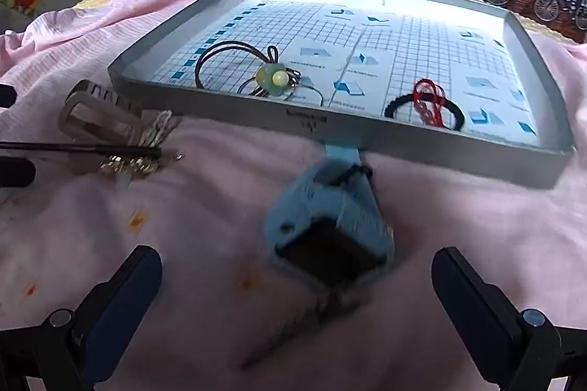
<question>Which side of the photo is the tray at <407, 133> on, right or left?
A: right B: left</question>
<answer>A</answer>
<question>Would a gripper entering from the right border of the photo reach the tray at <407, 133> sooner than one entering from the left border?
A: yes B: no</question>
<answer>A</answer>
